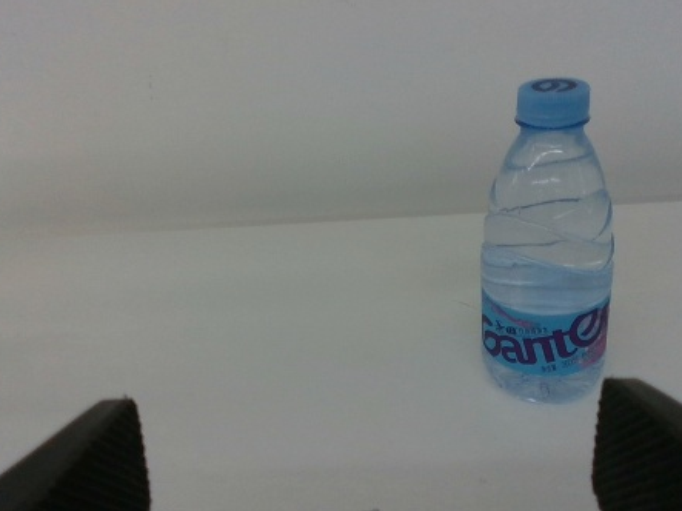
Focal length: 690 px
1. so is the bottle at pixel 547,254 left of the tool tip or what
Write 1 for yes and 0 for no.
0
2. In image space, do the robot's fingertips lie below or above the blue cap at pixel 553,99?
below
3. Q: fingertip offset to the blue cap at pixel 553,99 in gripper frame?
84 mm to the right, then 38 mm up, then 213 mm forward
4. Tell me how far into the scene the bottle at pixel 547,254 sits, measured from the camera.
327 mm
